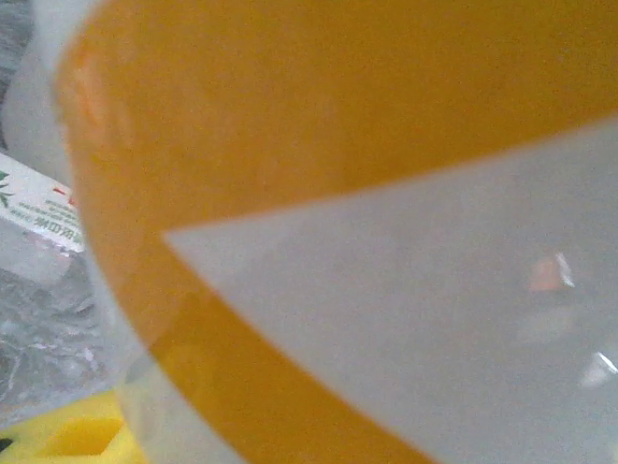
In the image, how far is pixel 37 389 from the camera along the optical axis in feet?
0.884

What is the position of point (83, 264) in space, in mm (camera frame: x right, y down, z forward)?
(-174, 25, 330)

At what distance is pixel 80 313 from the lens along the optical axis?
312mm

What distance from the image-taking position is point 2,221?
24.9 centimetres

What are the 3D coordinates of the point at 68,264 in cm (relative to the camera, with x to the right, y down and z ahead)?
(-18.1, 2.5, 32.2)

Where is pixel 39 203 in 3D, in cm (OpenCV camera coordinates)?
(-16.6, -1.7, 26.5)

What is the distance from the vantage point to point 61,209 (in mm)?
272

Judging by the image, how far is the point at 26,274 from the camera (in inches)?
11.70

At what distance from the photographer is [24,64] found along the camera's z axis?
1.196 feet

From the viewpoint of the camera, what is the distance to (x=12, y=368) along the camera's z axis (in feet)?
0.869

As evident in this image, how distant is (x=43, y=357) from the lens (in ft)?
0.922

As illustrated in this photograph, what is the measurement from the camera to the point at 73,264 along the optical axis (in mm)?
325
